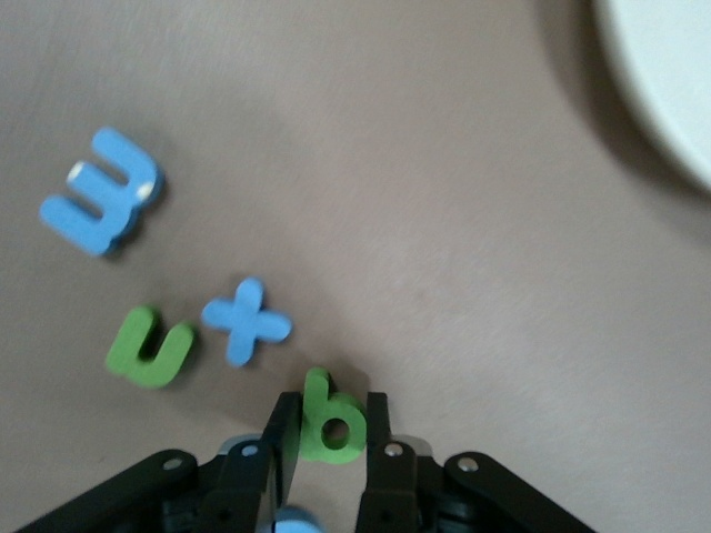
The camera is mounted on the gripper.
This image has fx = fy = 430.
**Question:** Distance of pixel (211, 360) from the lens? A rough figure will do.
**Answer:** 152 millimetres

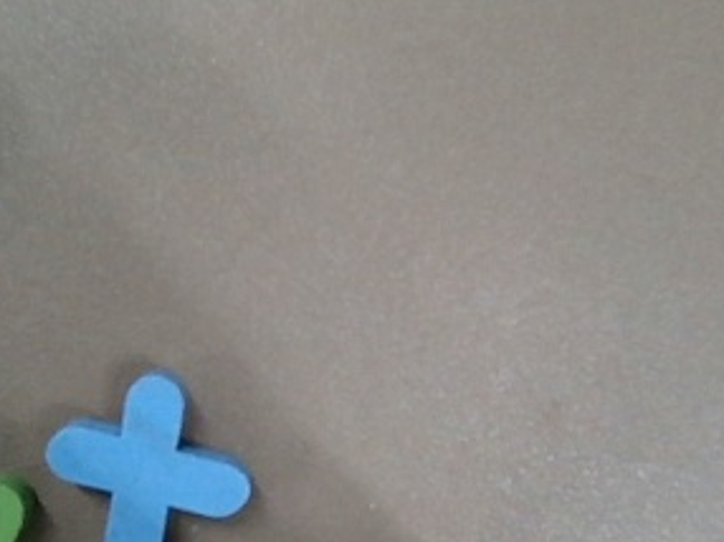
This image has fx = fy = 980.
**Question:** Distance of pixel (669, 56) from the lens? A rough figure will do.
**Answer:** 158 millimetres

